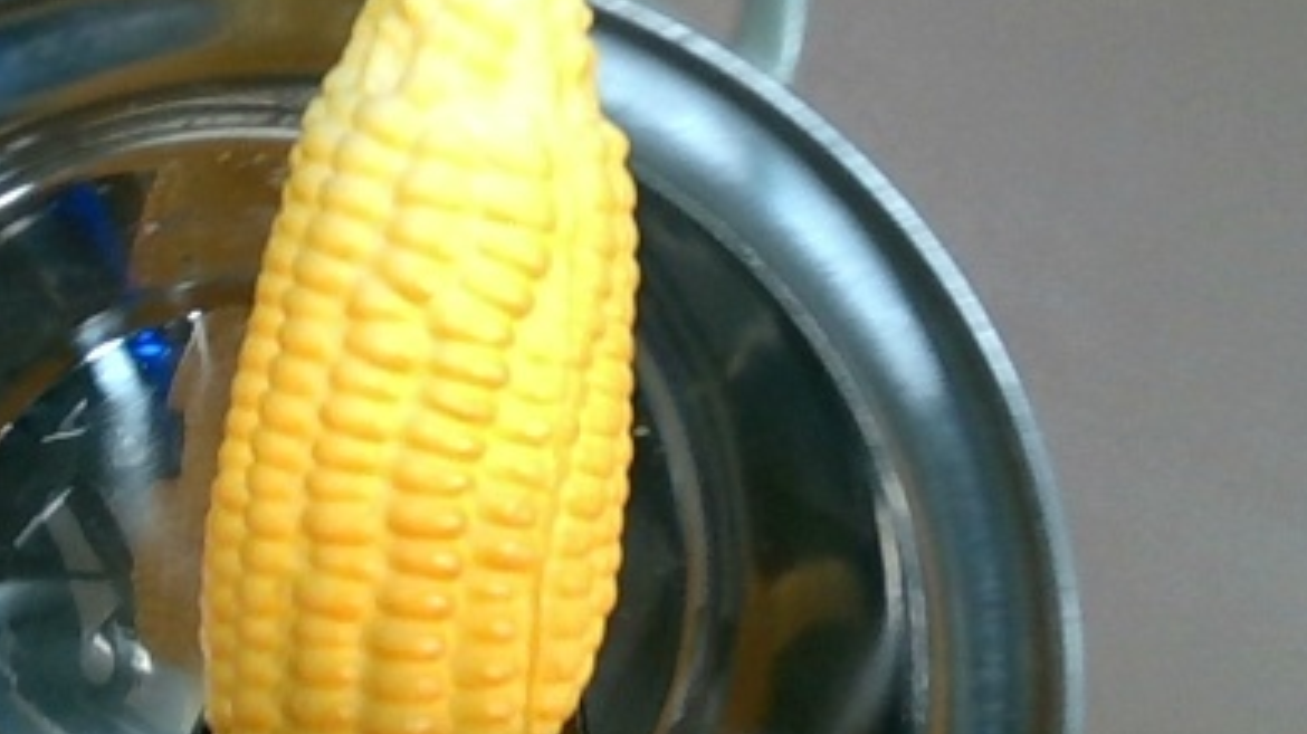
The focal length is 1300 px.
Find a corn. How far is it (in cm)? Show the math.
Position in the image: (423, 457)
Edges: (227, 428), (623, 467)
Apparent size = √((623 - 227)² + (467 - 428)²) = 398 px
Actual size ≈ 4.2 cm
Distance = focal length × actual size / apparent size = 1300 × 4.2 / 398 = 13.7 cm
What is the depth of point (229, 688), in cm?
13.2
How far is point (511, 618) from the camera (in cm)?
12.9
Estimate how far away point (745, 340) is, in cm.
21.6
